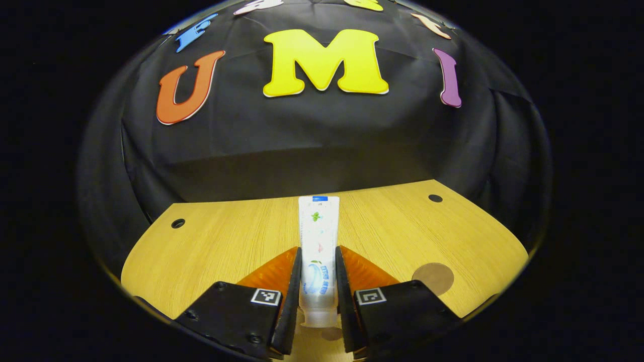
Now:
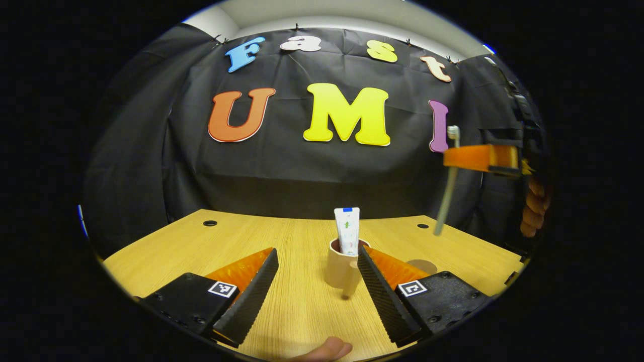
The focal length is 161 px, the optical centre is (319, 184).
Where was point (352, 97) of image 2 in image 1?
[327, 39]
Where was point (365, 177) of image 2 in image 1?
[357, 138]
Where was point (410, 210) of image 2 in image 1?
[421, 174]
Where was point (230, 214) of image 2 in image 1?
[201, 206]
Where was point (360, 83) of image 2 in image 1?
[337, 26]
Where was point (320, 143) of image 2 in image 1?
[288, 97]
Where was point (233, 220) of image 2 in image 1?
[201, 215]
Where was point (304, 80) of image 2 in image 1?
[260, 32]
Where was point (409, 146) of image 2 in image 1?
[415, 95]
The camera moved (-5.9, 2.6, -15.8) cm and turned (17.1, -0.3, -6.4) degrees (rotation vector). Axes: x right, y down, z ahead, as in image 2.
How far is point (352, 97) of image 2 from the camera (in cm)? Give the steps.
Match in image 1: (327, 39)
Lens distortion: too large to triangulate
Depth ≈ 55.3 cm
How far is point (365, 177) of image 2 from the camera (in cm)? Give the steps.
Match in image 1: (357, 138)
Lens distortion: too large to triangulate
Depth ≈ 58.7 cm
